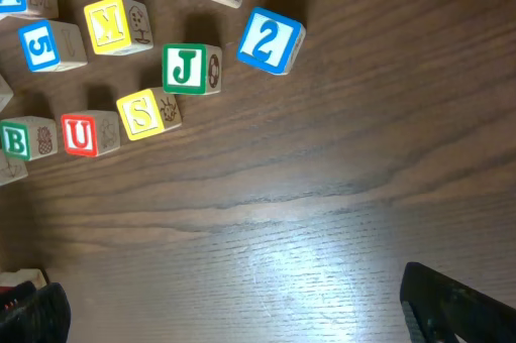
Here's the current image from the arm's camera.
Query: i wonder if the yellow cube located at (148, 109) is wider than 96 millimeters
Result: no
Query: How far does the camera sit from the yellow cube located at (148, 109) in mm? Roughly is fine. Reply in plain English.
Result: It's 220 millimeters away.
